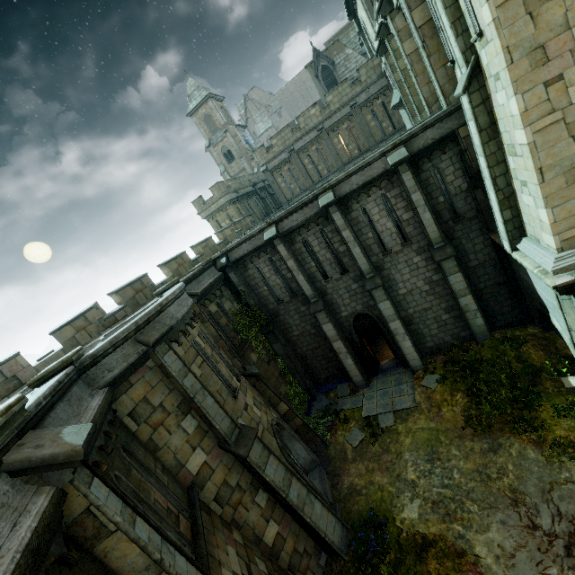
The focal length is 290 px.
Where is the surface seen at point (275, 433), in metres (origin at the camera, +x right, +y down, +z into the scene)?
(-0.47, 5.60, 11.03)

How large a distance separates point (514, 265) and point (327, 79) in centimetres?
4770

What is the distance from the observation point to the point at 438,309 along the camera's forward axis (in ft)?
46.1

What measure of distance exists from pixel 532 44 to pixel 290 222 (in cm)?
960

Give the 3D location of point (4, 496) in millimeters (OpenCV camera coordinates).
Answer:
(-3196, 2363, 3252)

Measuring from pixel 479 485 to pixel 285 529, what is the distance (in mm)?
6450

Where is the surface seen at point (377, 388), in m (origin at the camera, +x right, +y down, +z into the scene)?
(4.86, 5.44, 15.46)

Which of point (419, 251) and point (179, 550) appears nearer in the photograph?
point (179, 550)

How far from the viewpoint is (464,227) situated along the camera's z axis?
12.4 metres

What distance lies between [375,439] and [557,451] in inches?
250

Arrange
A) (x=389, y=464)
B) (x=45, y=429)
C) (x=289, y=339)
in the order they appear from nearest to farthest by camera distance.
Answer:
(x=45, y=429) < (x=389, y=464) < (x=289, y=339)

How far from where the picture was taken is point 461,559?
8.10 meters

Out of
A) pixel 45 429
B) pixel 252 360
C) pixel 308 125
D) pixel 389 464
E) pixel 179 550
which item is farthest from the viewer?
pixel 308 125

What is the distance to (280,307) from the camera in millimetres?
16703

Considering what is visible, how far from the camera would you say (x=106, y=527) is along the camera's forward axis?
391cm

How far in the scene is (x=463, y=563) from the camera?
26.3 ft

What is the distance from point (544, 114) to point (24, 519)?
39.0ft

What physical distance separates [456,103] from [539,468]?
1233 cm

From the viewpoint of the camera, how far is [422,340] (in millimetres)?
14891

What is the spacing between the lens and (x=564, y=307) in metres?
8.13

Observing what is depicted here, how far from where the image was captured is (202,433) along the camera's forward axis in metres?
8.50

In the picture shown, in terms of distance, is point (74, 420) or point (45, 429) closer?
point (45, 429)

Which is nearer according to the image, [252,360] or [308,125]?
[252,360]
